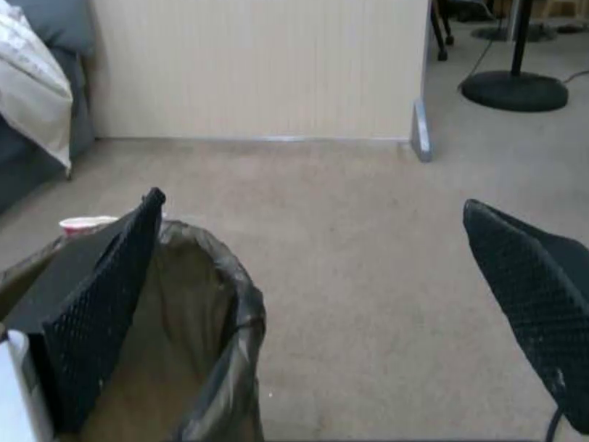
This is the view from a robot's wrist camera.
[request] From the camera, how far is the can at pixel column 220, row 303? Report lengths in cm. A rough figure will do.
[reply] ~36cm
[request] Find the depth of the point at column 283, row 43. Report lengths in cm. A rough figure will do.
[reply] ~115cm
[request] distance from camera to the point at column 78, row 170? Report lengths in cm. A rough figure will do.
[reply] ~116cm
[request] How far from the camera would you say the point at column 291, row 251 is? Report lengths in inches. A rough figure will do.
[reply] ~32in
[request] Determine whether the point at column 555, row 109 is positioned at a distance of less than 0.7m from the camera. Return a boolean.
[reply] false
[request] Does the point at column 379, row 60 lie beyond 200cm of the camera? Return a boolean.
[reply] false
